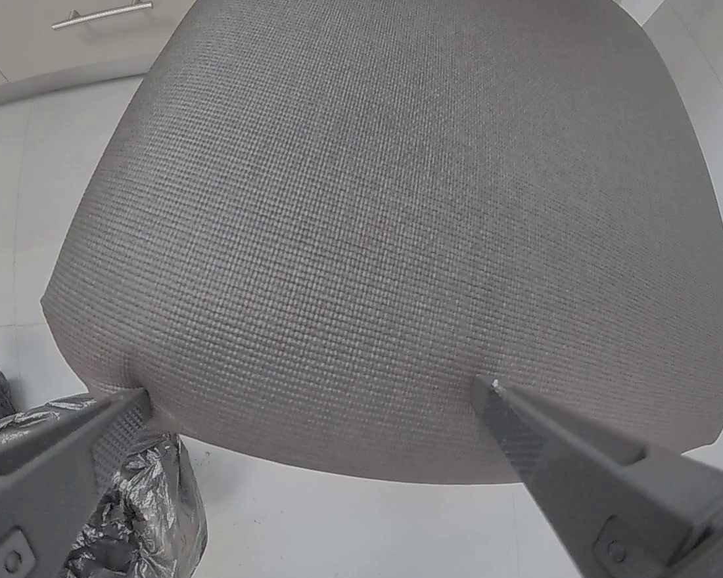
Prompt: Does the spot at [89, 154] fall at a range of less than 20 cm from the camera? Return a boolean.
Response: false

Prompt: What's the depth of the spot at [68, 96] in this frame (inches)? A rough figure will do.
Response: 17 in

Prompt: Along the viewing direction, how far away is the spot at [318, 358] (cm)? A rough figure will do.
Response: 9 cm

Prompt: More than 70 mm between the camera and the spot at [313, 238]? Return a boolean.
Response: true

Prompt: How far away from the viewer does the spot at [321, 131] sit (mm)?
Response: 98 mm

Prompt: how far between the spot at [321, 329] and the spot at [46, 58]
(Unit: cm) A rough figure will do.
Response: 64 cm

